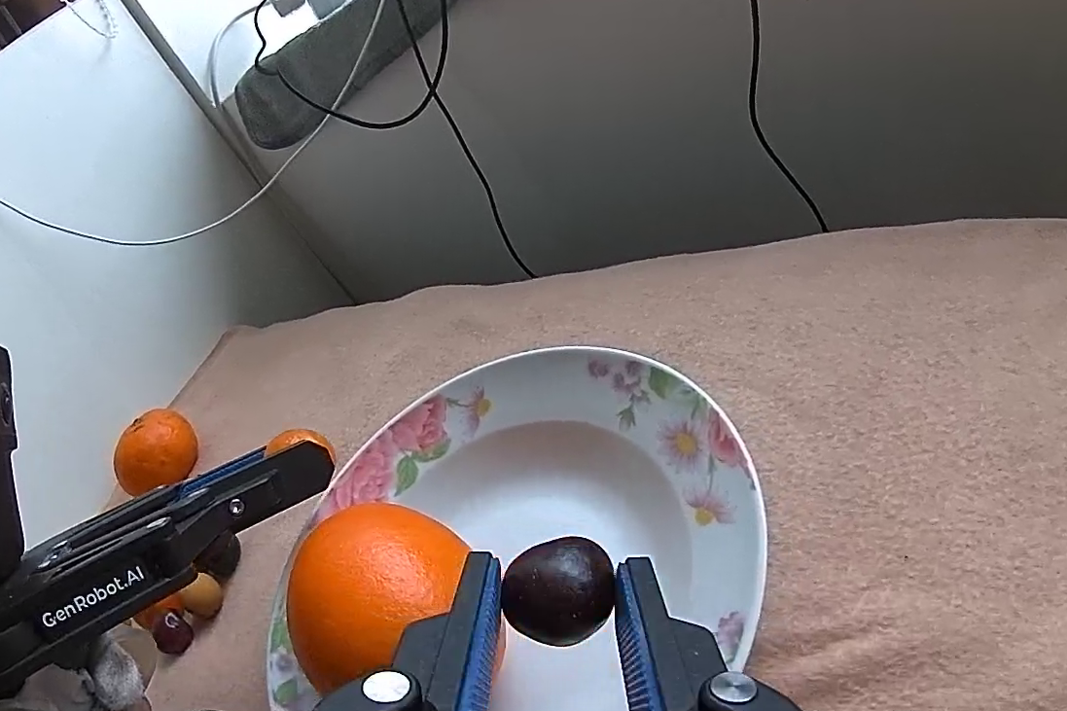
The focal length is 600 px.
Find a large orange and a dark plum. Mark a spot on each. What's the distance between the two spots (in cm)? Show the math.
Large orange: pixel (373, 577), depth ≈ 14.7 cm
Dark plum: pixel (559, 591), depth ≈ 11.2 cm
Gap in the image plane ≈ 4.8 cm
Depth gap = 14.7 - 11.2 = 3.5 cm
Total distance = √(gap in the image plane² + depth gap²) = √(4.8² + 3.5²) = 5.9 cm
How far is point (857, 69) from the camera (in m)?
0.273
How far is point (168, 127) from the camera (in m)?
0.443
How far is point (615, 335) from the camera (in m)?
0.262
